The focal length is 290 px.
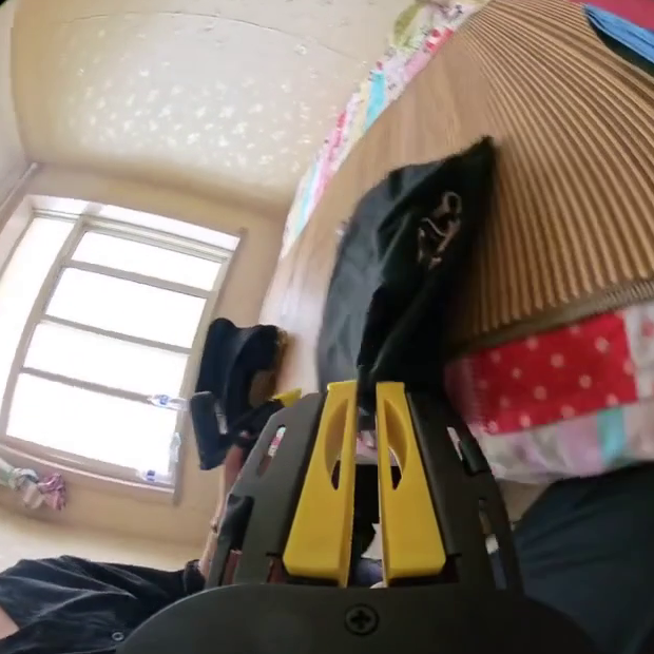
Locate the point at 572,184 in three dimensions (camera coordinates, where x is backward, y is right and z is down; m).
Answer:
(-0.172, 0.184, -0.126)

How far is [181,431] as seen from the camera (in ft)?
5.980

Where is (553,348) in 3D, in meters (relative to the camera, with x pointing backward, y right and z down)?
(-0.158, 0.147, 0.007)

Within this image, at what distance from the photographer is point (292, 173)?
6.664 feet

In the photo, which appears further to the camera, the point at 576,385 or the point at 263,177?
the point at 263,177

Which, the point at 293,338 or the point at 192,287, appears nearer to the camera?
the point at 293,338

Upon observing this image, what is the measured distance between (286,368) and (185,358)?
1592mm

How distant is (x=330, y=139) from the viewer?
5.144 ft

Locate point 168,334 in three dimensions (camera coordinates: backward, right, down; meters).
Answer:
(-2.103, -1.202, 0.014)

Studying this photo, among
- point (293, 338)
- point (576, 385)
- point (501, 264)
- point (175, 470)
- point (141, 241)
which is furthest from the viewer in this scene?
point (141, 241)

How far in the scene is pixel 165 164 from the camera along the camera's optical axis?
2.062 meters

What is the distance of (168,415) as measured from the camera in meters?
1.891

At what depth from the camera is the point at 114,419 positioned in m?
1.755

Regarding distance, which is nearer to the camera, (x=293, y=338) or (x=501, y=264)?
(x=501, y=264)

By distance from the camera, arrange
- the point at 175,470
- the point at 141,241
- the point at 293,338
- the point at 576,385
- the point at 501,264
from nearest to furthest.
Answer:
1. the point at 576,385
2. the point at 501,264
3. the point at 293,338
4. the point at 175,470
5. the point at 141,241

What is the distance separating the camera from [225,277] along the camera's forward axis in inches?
85.67

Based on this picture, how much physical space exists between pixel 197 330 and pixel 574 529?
2334 mm

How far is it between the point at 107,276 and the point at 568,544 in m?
2.842

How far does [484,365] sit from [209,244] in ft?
8.434

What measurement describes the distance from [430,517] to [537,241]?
0.224 metres

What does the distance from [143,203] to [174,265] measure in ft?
2.001

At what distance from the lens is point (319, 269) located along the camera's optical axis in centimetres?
78.7

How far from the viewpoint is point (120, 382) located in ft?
6.118
